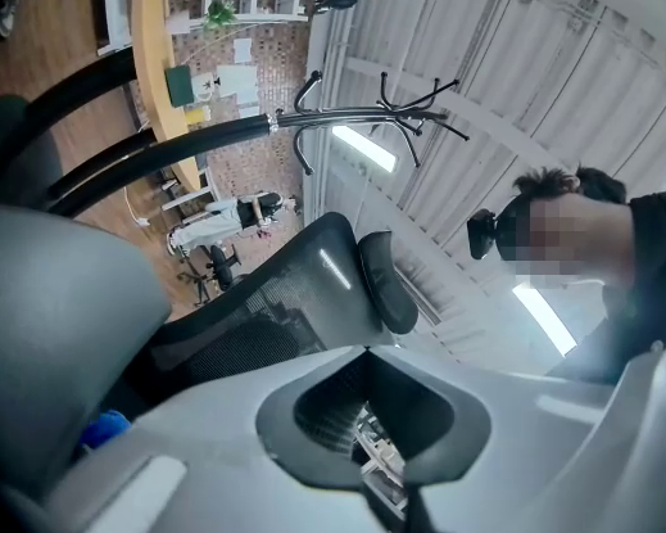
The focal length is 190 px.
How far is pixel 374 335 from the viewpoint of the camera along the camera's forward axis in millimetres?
544

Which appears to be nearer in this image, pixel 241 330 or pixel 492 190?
pixel 241 330

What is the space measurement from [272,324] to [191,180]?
2.249ft

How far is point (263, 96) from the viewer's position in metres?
1.998

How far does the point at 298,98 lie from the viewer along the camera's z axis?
0.298 metres

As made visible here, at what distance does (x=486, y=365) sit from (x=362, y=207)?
335.2 cm

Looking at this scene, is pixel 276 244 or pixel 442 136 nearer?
pixel 442 136

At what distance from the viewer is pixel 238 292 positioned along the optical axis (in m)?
0.318

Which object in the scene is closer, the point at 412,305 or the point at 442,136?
the point at 412,305

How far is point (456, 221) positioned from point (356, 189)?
1542mm

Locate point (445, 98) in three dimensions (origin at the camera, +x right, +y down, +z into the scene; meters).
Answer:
(0.978, -1.511, 1.174)

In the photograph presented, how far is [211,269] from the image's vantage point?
7.466 ft

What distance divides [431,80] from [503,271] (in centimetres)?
219.2

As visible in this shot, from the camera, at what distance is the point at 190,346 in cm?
26.4

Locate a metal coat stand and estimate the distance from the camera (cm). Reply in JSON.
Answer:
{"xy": [357, 112], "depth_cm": 41.0}

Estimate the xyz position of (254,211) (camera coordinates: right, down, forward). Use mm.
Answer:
(-902, -611, 2105)

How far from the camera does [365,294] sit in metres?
0.520

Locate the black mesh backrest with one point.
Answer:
(286, 293)

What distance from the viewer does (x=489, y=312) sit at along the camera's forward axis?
75.78 inches
